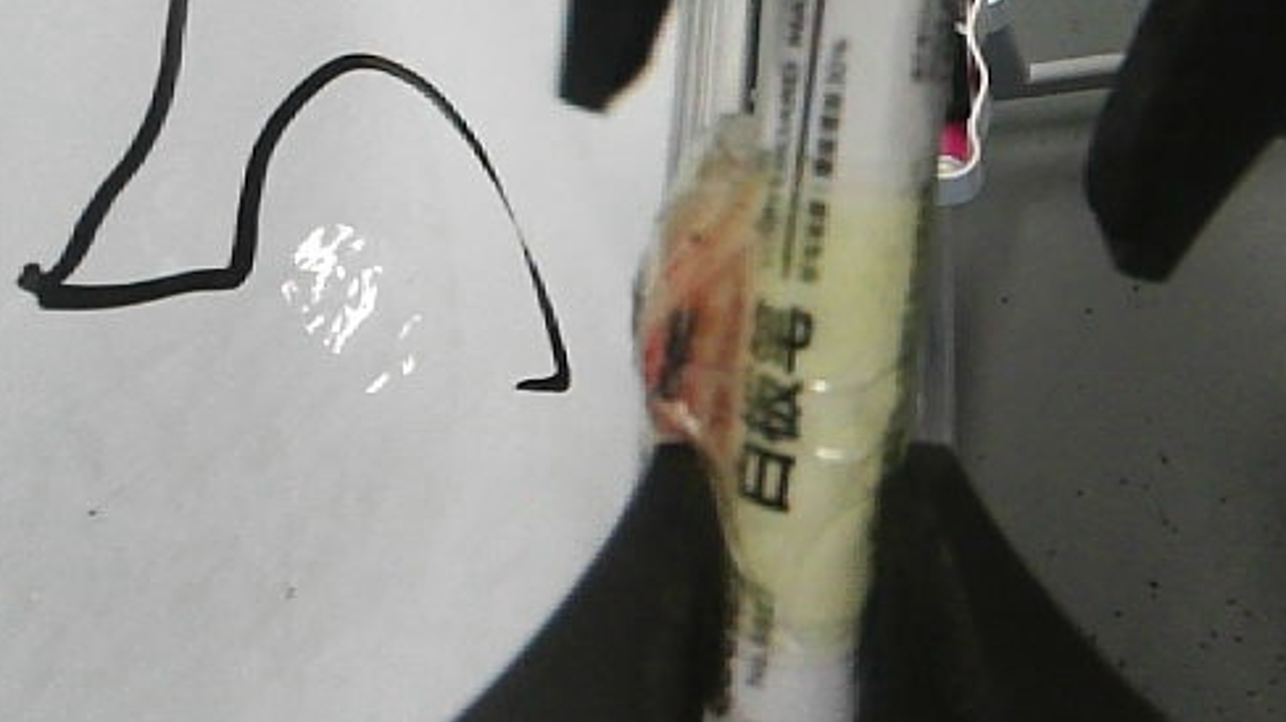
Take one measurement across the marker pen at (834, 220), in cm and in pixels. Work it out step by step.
True size: about 1.3 cm
Edge pixels: (760, 211), (925, 232)
Size in pixels = sqrt((925 - 760)^2 + (232 - 211)^2) = 166 px
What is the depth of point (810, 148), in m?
0.097
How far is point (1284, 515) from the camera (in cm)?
104.4
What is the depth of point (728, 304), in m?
0.104
